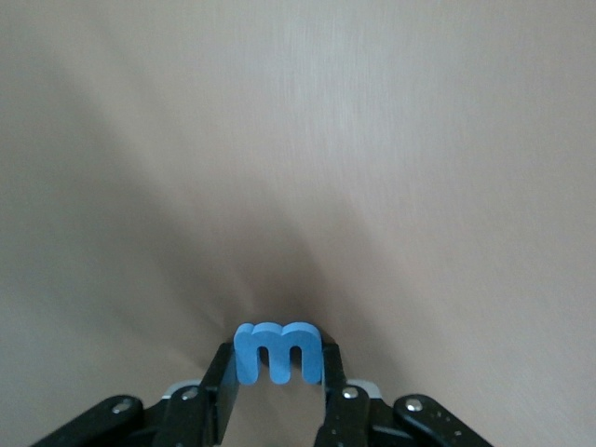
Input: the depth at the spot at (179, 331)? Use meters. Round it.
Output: 0.15
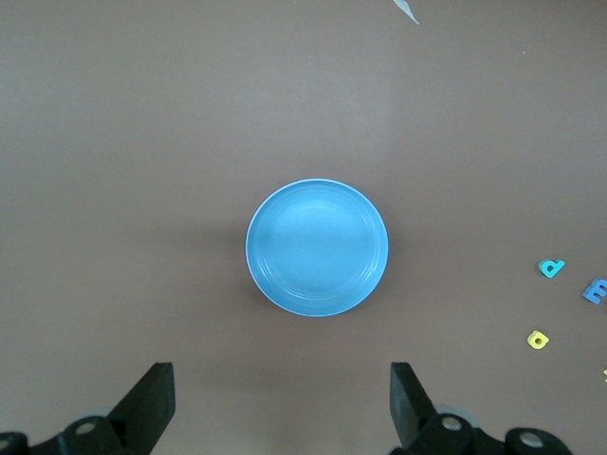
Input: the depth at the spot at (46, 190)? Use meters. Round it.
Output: 0.51
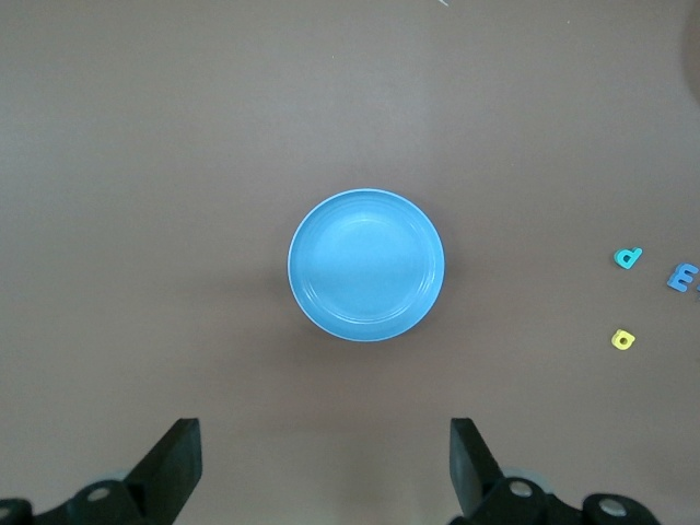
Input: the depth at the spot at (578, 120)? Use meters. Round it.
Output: 0.53
